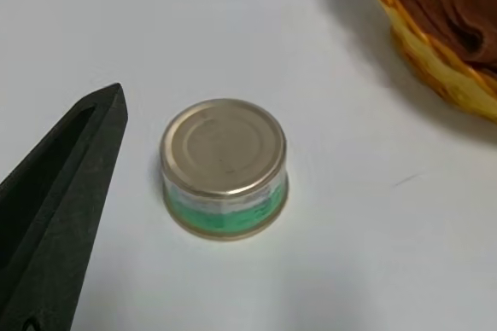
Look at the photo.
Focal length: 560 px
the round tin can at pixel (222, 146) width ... 57 mm
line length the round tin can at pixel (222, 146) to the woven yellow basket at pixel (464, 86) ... 134 mm
